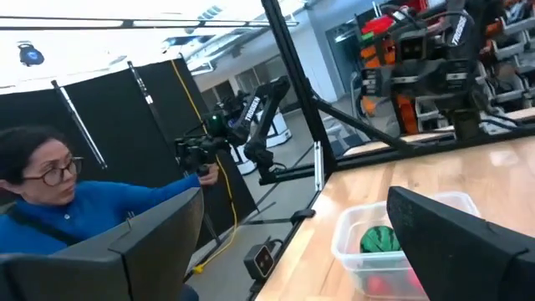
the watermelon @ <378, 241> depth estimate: 35.7 centimeters
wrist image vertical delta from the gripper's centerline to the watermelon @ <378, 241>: 18.1 centimeters down
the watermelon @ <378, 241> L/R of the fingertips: right
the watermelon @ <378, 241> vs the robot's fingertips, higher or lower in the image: lower
